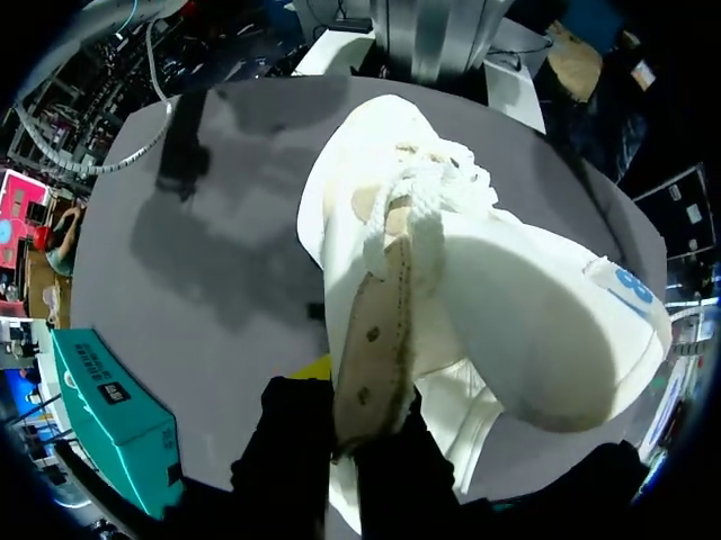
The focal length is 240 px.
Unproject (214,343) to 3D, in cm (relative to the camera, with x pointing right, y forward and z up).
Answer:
(-18.0, 26.3, -9.7)

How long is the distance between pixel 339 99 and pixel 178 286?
14.06 inches

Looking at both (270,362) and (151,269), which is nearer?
(270,362)

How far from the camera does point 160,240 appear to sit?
291 millimetres

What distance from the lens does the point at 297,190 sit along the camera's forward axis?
0.27 meters

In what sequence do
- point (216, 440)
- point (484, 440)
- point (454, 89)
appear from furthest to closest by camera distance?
1. point (454, 89)
2. point (216, 440)
3. point (484, 440)

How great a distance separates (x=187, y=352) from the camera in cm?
26.5

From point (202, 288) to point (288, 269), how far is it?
0.13 metres

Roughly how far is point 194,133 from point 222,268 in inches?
10.98

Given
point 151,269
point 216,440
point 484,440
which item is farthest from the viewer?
point 151,269

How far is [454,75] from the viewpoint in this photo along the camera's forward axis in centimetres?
46.4

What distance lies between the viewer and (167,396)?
26.1cm

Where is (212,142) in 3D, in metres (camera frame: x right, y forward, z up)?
(-0.230, 0.300, 0.209)

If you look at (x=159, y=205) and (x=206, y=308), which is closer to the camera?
(x=206, y=308)

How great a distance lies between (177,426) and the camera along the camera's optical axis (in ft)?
0.83

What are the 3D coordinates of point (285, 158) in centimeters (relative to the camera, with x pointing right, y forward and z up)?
(-8.8, 27.9, 14.6)

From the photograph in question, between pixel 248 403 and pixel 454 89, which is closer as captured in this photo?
pixel 248 403

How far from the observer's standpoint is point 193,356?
0.26 m

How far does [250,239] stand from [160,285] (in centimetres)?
18.5

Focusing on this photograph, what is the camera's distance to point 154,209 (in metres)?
0.30

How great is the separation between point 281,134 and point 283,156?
0.04 meters

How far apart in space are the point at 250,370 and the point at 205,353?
0.07 metres

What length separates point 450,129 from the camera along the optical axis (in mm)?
261
